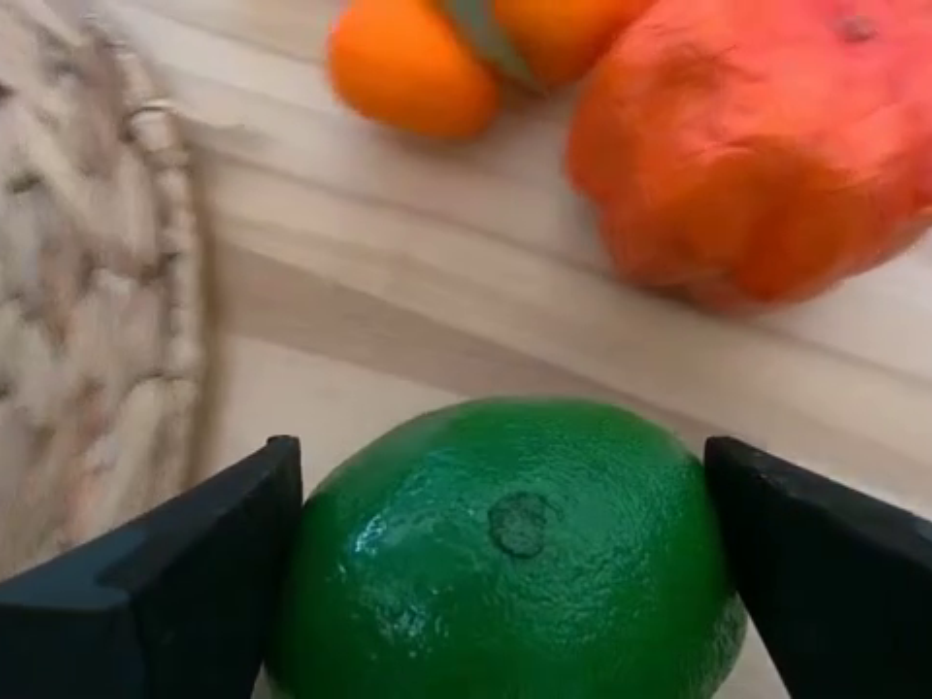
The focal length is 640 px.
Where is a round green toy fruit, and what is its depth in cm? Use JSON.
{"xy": [509, 573], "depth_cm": 7.8}
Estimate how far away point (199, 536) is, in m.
0.070
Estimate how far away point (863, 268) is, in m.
0.119
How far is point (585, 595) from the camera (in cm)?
7.8
